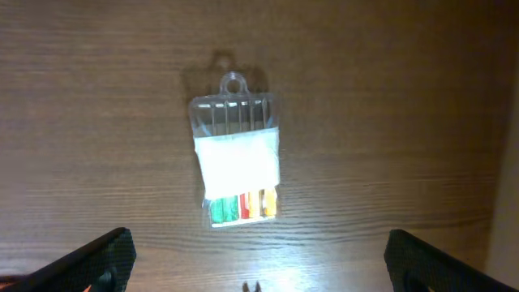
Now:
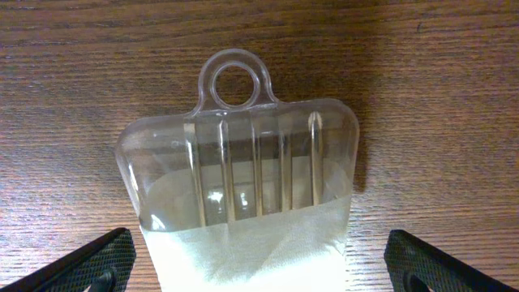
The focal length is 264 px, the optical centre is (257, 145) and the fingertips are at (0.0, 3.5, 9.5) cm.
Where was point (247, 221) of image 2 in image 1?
[238, 134]
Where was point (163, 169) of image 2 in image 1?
[207, 113]
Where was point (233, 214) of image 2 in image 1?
[233, 133]
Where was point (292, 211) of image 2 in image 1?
[255, 131]
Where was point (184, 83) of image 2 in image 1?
[208, 86]
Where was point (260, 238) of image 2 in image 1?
[243, 141]
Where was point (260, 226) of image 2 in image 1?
[243, 136]
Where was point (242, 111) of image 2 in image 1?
[238, 93]
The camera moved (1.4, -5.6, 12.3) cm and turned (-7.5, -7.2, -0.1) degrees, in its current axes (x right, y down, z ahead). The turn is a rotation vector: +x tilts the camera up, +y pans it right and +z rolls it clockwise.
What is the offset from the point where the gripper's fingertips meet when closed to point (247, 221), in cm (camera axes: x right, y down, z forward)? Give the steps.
In image 1: (238, 134)
Lens distortion: small
Without the rotation = (238, 134) rotated by (7.5, 7.2, 0.1) degrees = (271, 99)
Parallax in y = 99 - 221 = -122 px
Pixels from centre = 99 - 145 = -46 px
Depth = (focal length * move down - pixels from centre * move ahead) / parallax = (264 * (-5.6) - (-46) * 12.3) / (-122) = (-1478.4 - (-565.8)) / (-122) = -912.6 / (-122) = 7.5 cm
Right of the camera = (x - centre x) * depth / focal length = (247 - 257) * 7.5 / 264 = -0.3 cm
Down from the camera = (y - centre y) * depth / focal length = (221 - 145) * 7.5 / 264 = 2.2 cm
From the fingertips = (right, down, depth) - fingertips = (-0.3, 2.2, 7.5) - (0.0, 3.5, 9.5) = (-0.3, -1.3, -2.0) cm
Between the fingers? no
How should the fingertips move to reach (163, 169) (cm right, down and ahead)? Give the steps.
In image 1: (207, 113)
Lens distortion: small
Without the rotation = (207, 113) rotated by (7.5, 7.2, 0.1) degrees = (240, 78)
Parallax in y = 78 - 169 = -91 px
Pixels from centre = 78 - 145 = -67 px
Depth = (focal length * move down - pixels from centre * move ahead) / parallax = (264 * (-5.6) - (-67) * 12.3) / (-91) = (-1478.4 - (-824.1)) / (-91) = -654.3 / (-91) = 7.2 cm
Right of the camera = (x - centre x) * depth / focal length = (163 - 257) * 7.2 / 264 = -2.6 cm
Down from the camera = (y - centre y) * depth / focal length = (169 - 145) * 7.2 / 264 = 0.7 cm
From the fingertips = (right, down, depth) - fingertips = (-2.6, 0.7, 7.2) - (0.0, 3.5, 9.5) = (-2.6, -2.8, -2.3) cm
Between the fingers? no
